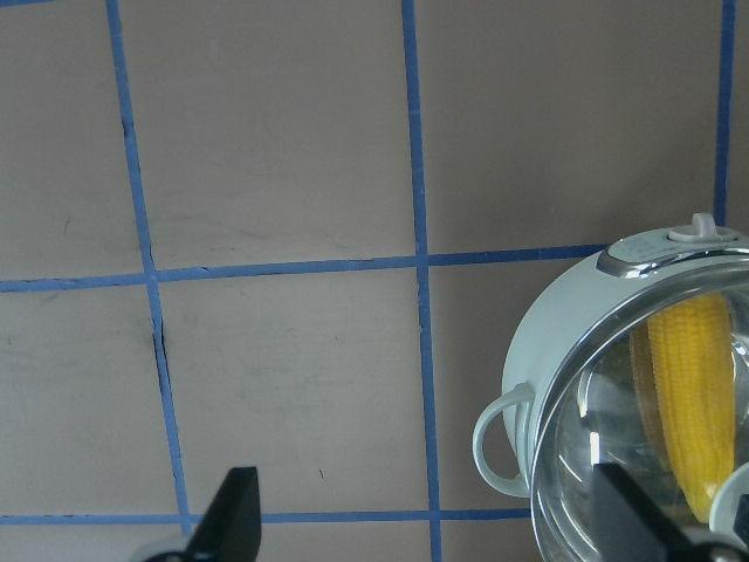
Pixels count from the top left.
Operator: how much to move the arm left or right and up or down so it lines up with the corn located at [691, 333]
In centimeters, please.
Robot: right 19.8 centimeters, then up 0.2 centimeters
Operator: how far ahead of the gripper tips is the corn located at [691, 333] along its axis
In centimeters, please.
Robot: 20.3 centimeters
